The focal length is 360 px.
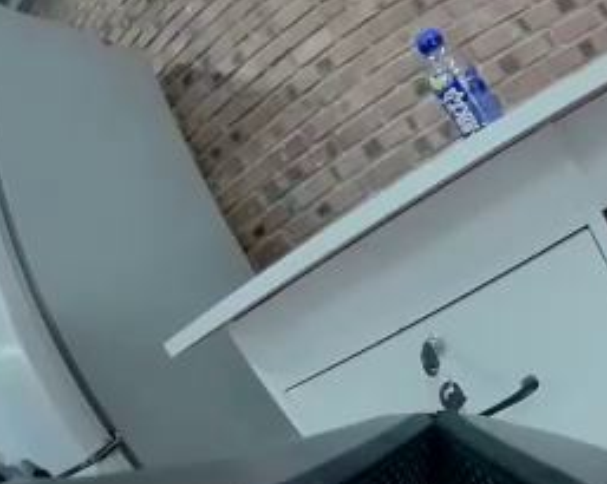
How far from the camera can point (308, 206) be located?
34.67 inches

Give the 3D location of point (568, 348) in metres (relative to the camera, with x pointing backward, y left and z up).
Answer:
(-0.208, -0.188, -0.083)

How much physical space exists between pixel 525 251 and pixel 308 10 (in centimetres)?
83.9

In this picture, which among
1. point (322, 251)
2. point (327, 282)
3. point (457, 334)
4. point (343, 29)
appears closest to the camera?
point (322, 251)

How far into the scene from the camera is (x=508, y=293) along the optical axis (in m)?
0.22

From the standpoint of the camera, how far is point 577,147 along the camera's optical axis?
19.1cm

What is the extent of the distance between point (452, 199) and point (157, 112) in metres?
0.89

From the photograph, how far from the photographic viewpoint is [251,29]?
0.89m

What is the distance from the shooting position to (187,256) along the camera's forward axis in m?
0.77

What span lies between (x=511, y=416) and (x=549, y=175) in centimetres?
19.6

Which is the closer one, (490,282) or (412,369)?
(490,282)

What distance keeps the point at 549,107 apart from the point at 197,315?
2.223 ft

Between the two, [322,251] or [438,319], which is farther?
[438,319]

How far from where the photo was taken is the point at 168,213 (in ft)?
2.59

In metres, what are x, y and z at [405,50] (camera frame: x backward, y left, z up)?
(-0.719, -0.201, 0.429)

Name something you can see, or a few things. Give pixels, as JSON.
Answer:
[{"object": "water bottle", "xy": [457, 83]}]

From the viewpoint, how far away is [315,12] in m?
0.80

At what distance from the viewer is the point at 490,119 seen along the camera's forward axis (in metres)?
0.41
